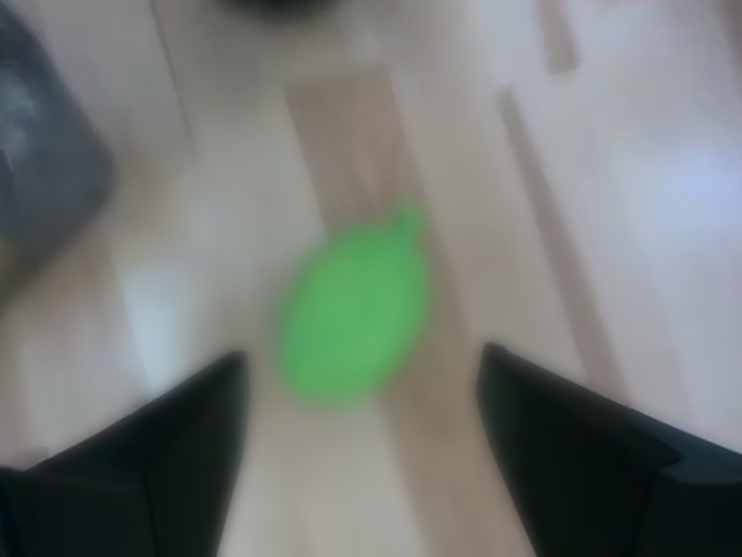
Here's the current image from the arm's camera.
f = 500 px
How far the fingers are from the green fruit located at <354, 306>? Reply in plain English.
That's about 5.3 cm.
